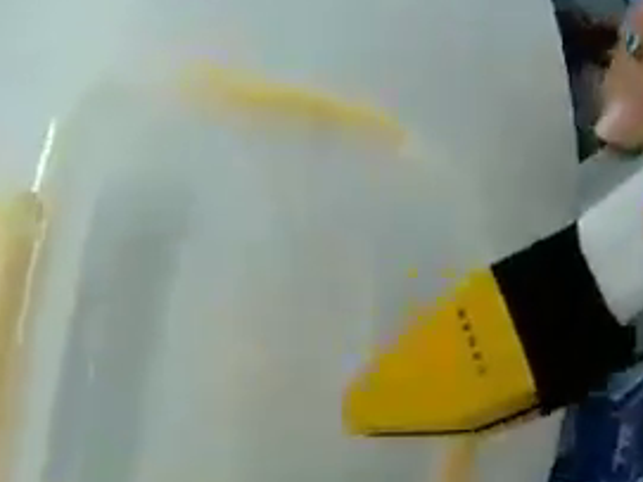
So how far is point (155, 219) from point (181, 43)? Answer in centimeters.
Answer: Approximately 9.4 centimeters.
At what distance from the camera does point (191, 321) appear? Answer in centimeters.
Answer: Approximately 20.6 centimeters.
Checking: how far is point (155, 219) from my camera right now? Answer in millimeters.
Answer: Approximately 210 millimeters.
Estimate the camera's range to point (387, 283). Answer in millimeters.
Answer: Approximately 240 millimeters.
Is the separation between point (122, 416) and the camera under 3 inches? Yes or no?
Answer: No.
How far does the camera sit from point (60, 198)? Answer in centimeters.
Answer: Approximately 19.8 centimeters.
